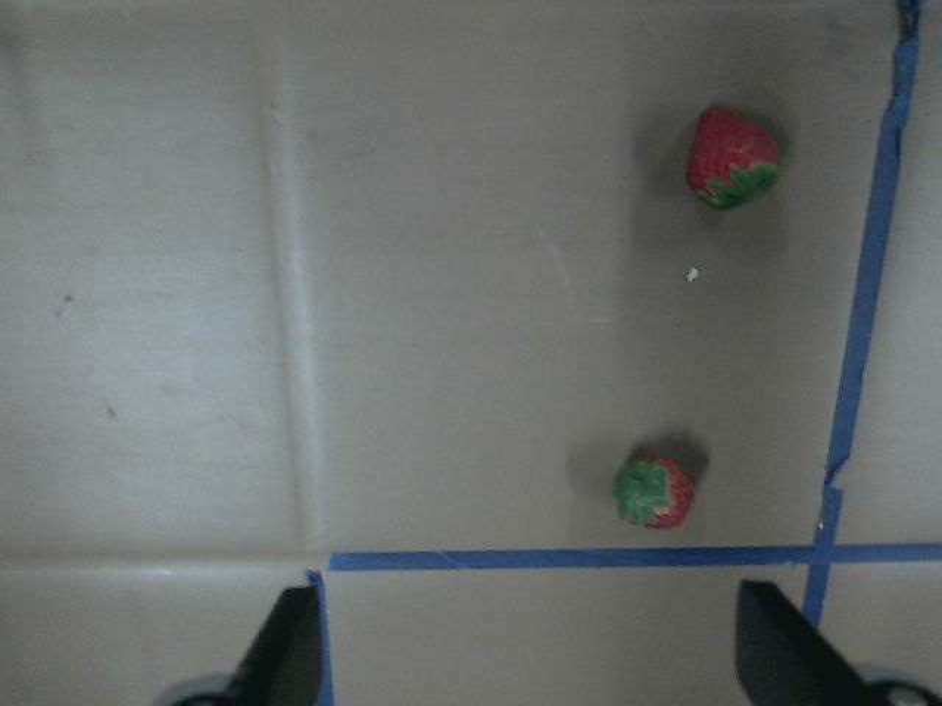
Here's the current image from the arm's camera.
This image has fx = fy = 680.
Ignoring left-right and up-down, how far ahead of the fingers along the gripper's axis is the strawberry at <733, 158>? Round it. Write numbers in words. nine centimetres
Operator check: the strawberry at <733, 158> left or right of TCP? right
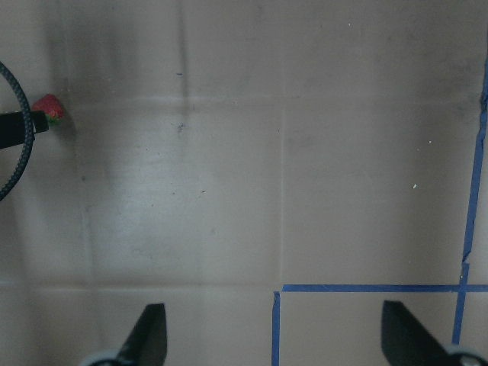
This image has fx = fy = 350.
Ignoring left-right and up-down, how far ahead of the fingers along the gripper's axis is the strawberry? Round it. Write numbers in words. twenty-six centimetres
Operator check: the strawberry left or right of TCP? left
